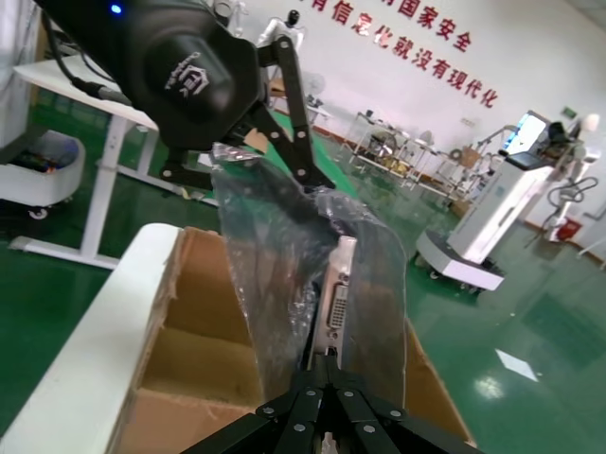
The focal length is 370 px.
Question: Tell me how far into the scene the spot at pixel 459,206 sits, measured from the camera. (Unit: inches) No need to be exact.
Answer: Approximately 238 inches

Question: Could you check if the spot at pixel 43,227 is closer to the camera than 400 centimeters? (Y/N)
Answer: Y

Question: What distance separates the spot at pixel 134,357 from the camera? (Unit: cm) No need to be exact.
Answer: Approximately 47 centimeters

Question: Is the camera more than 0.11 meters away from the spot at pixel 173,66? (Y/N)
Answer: Y

